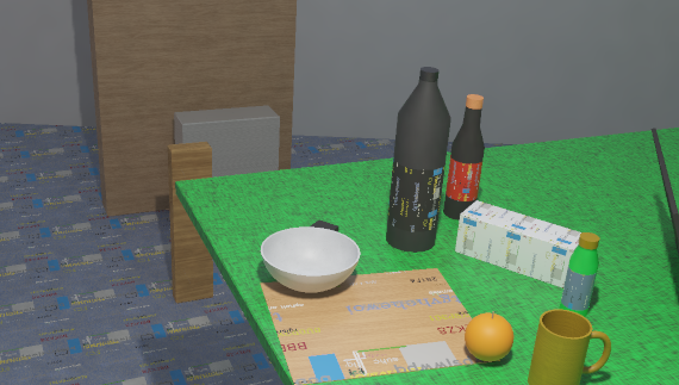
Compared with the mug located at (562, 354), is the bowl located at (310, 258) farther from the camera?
yes

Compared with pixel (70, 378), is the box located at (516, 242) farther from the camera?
no

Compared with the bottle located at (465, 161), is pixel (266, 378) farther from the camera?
yes

